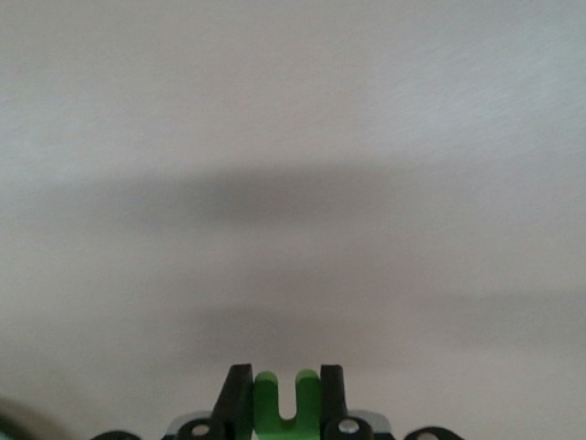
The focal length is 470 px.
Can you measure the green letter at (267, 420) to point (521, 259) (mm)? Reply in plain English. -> In the real scene, the green letter at (267, 420) and point (521, 259) are separated by 154 millimeters, point to point.
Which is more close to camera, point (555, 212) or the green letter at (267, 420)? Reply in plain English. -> Point (555, 212) and the green letter at (267, 420) differ in depth, and the closer of them is the green letter at (267, 420).
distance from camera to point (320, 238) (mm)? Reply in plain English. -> Seen from the camera, point (320, 238) lies at a depth of 246 millimeters.
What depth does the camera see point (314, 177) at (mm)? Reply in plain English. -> The z-distance from the camera to point (314, 177) is 241 millimeters.
